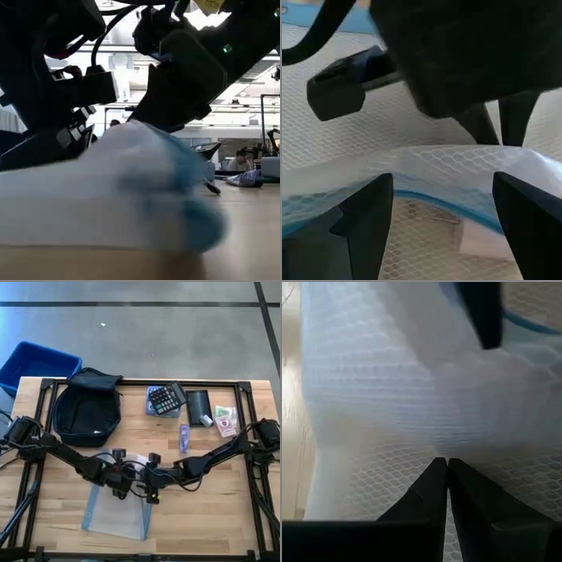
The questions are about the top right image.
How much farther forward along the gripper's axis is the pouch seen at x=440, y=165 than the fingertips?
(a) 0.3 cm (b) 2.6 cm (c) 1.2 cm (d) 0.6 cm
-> b
